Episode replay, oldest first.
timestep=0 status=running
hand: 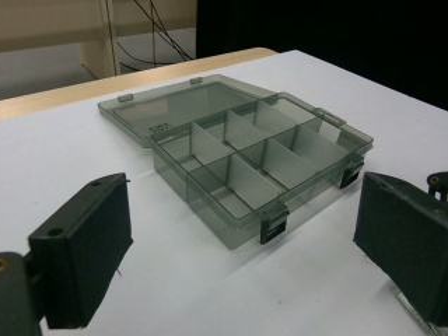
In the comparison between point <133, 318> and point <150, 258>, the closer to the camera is point <133, 318>.
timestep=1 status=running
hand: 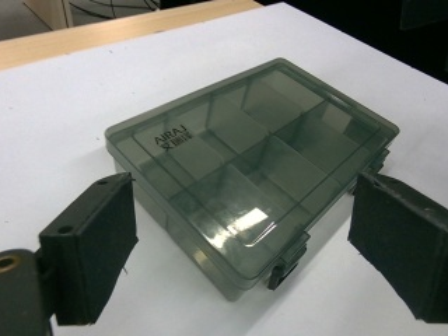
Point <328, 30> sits 504 mm from the camera.
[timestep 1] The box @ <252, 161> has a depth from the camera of 210 mm.
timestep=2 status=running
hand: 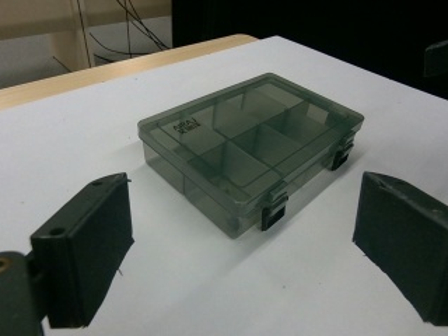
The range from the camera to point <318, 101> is 347 mm.
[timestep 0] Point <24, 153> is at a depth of 316 mm.
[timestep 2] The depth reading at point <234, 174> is 240 mm.
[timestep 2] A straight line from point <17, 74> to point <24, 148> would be 1899 mm long.
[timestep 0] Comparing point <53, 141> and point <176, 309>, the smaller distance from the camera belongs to point <176, 309>.
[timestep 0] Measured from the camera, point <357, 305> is 221 mm away.
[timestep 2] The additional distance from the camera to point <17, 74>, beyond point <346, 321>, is 1591 mm.
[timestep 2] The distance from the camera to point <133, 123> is 354 mm.
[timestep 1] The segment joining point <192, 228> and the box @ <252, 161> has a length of 68 mm.
